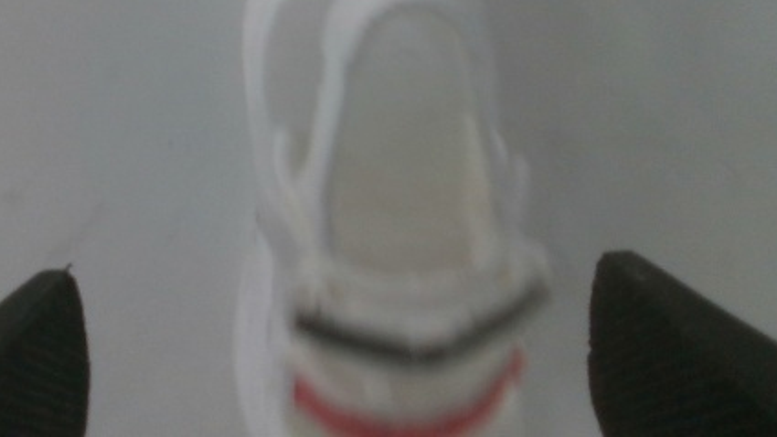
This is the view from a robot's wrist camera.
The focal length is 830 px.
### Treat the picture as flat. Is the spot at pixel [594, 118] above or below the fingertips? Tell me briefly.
In the picture, the spot at pixel [594, 118] is above the fingertips.

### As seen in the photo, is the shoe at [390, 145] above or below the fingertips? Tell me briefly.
In the photo, the shoe at [390, 145] is above the fingertips.

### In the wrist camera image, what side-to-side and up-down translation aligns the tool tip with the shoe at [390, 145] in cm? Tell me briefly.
About 1.1 centimeters to the right and 0.0 centimeters up.

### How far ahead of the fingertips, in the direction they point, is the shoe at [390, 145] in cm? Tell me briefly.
About 5.6 centimeters, forward only.

